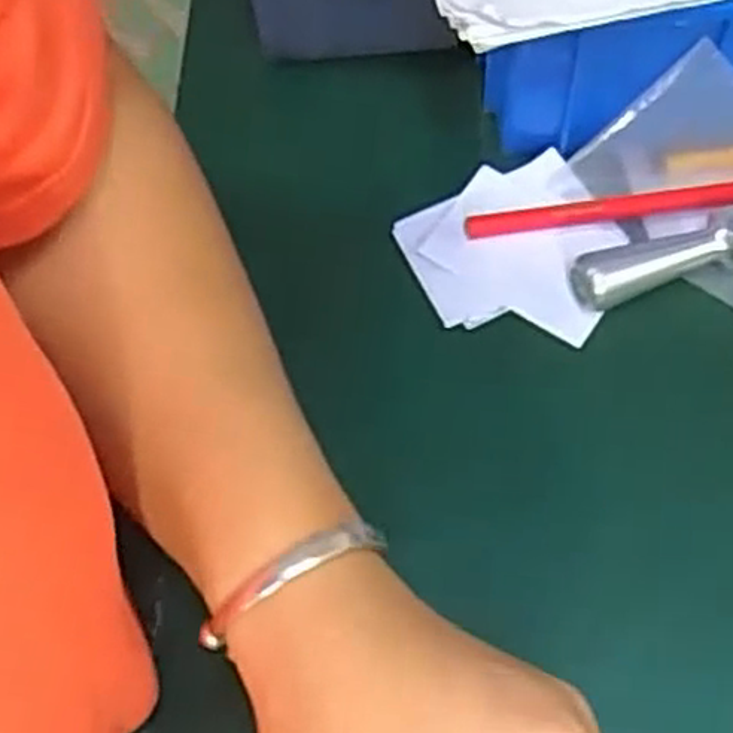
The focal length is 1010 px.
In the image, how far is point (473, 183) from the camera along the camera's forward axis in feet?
1.350

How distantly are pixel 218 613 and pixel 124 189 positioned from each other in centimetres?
12.1

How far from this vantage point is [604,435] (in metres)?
0.364

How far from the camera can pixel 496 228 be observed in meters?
0.400

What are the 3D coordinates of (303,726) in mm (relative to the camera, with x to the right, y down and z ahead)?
(-14, 82, 235)

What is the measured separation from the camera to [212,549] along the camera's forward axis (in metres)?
0.255

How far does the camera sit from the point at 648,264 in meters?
0.377

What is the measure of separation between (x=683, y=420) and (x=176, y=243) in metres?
0.192

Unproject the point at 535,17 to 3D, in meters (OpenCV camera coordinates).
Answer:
(0.058, -0.119, 0.338)

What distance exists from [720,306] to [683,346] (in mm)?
24

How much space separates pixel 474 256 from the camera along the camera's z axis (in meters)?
0.398

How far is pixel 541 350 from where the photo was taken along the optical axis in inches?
14.97

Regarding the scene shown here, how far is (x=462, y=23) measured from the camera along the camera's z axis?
1.124 ft

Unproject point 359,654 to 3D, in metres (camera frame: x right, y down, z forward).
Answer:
(-0.001, 0.066, 0.235)

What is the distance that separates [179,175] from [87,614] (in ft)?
0.450

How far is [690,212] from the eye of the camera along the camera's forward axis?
15.75 inches
